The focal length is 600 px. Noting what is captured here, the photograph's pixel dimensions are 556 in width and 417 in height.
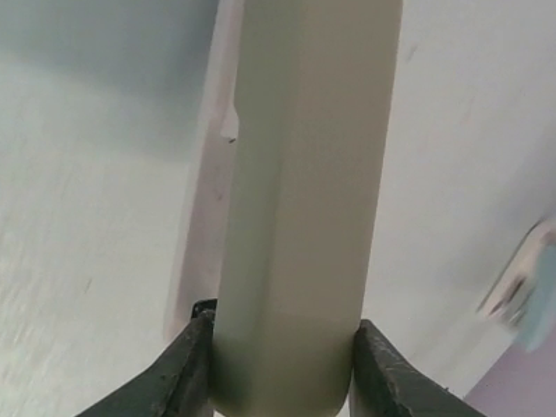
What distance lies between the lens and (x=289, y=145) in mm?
114

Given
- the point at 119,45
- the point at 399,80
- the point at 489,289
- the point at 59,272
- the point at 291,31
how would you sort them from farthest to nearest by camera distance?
the point at 489,289, the point at 399,80, the point at 59,272, the point at 119,45, the point at 291,31

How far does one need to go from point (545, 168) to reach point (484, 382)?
49.8 centimetres

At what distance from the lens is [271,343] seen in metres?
0.12

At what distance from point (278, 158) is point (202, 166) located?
0.04 m

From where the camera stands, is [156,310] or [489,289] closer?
[156,310]

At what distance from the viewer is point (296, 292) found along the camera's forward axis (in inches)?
4.68

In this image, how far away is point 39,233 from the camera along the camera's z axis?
0.524 ft

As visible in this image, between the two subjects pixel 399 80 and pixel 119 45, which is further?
pixel 399 80

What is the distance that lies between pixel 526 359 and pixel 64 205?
74.7 cm

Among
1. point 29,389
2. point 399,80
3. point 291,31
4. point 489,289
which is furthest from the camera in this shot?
point 489,289

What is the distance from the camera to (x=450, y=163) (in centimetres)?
29.4

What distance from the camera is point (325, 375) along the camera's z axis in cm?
12.4

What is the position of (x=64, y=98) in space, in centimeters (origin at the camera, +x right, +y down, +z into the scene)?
(-4.9, -2.5, 14.0)

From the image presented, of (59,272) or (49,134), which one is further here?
(59,272)

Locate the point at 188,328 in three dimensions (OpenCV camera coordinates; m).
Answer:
(-0.019, 0.026, 0.127)

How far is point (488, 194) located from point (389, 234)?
3.49 inches

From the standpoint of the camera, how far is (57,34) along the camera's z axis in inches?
5.12

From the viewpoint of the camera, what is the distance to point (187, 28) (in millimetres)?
150

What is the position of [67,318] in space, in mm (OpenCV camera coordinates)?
(-66, 35, 187)

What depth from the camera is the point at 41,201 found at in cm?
15.3

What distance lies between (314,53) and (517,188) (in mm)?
308

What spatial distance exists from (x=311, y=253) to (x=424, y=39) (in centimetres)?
12.7
